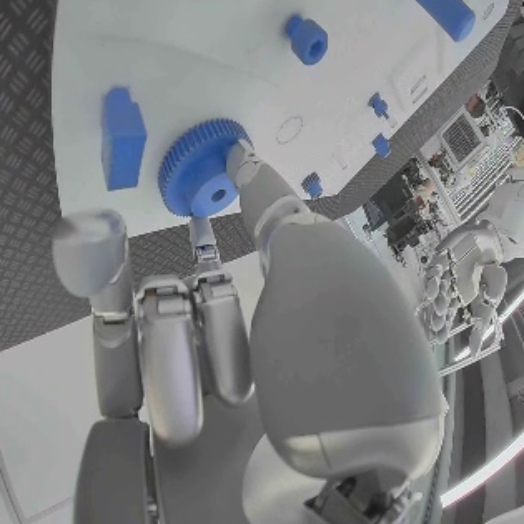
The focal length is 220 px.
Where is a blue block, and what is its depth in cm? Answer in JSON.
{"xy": [123, 130], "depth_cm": 5.8}
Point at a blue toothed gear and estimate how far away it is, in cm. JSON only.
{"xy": [192, 177], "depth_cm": 11.6}
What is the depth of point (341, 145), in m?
0.235
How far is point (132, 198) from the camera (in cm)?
11.1
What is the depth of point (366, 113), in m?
0.203
